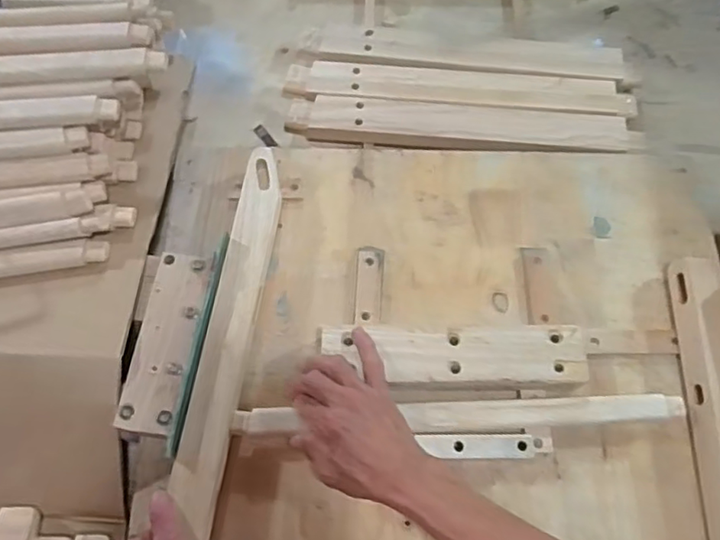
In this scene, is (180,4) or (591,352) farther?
(180,4)

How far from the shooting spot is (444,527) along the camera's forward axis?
1.453 feet

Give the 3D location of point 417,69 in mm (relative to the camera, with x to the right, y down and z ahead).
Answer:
(72, -248, 733)

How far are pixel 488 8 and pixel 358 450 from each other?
2.082ft

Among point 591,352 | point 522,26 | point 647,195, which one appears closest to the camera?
point 591,352

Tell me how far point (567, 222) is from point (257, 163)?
1.145 feet

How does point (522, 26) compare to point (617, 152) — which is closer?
point (617, 152)

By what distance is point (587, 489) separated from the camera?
56.3cm

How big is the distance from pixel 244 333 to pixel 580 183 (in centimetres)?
40.9

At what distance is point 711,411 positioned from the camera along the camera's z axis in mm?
558

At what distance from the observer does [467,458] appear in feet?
1.79

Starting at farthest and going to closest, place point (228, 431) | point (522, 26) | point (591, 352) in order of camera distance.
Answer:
point (522, 26) → point (591, 352) → point (228, 431)

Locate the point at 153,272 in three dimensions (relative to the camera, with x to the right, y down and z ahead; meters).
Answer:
(-0.199, 0.003, 0.569)

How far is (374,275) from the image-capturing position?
24.70 inches

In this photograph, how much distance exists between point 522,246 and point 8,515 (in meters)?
0.56

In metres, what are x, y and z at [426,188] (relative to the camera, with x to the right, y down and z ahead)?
(0.075, -0.093, 0.673)

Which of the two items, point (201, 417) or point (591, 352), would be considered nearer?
point (201, 417)

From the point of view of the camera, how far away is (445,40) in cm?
75.8

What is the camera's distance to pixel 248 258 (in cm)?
59.4

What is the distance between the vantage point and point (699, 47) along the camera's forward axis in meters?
0.79

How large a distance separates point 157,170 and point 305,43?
265 mm

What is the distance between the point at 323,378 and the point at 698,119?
0.60 m

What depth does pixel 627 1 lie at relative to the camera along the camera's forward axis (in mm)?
822
